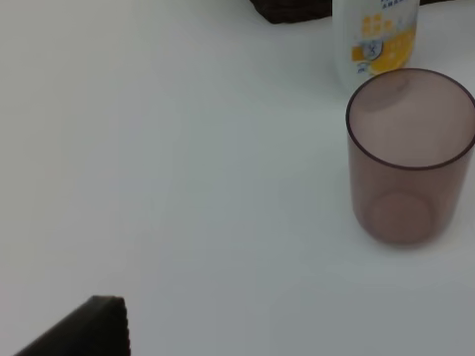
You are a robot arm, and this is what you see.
How long is the cup, measured along its longest visible side in millimetres? Return JSON.
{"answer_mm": 110}
The cup — how wide is it in reality in millimetres? Return JSON.
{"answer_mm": 67}
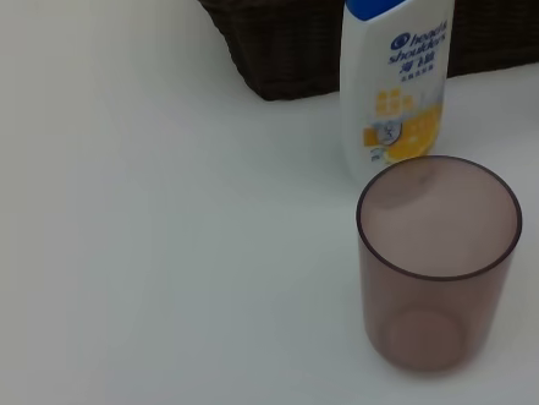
How long is the mauve cup, measured along its longest visible side in millimetres? Return JSON.
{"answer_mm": 109}
The mauve cup — how wide is it in reality in millimetres? Return JSON.
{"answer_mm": 65}
